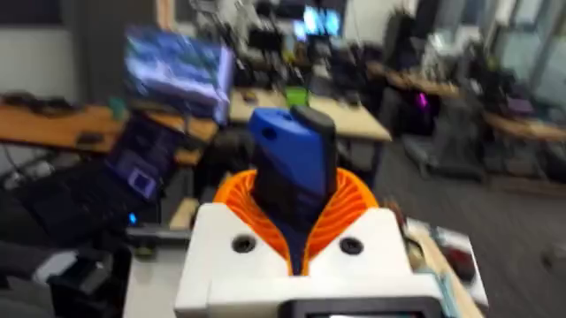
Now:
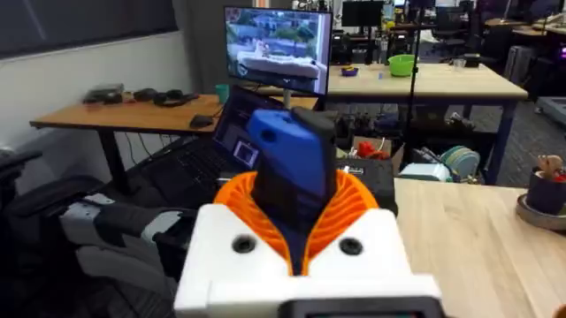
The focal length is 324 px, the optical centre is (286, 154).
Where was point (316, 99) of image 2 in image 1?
[216, 126]
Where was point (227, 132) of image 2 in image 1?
[122, 158]
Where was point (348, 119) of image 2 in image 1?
[246, 143]
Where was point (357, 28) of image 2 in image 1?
[261, 55]
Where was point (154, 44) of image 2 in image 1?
[33, 40]
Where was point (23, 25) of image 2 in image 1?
out of view
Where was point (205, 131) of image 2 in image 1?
[96, 150]
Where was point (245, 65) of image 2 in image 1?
[146, 85]
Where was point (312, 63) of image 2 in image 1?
[215, 91]
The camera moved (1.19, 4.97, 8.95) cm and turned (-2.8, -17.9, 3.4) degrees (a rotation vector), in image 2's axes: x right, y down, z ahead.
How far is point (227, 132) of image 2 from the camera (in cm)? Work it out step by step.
In image 1: (122, 158)
Lens distortion: small
Corrected for the turn = (122, 158) rotated by (2.8, 17.9, -3.4) degrees = (235, 148)
Parallax in y = 148 - 132 = 16 px
Pixels from centre = 148 - 154 = -6 px
Depth = (focal length * move down - pixels from centre * move ahead) / parallax = (324 * 4.97 - (-6) * 8.95) / 16 = (1610.28 - (-53.7)) / 16 = 1663.98 / 16 = 104.0 cm
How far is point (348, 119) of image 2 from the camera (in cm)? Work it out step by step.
In image 1: (246, 143)
Lens distortion: small
Corrected for the turn = (246, 143) rotated by (2.8, 17.9, -3.4) degrees = (347, 126)
Parallax in y = 126 - 119 = 7 px, too small to triangulate
Estimated depth ≈ 286.0 cm
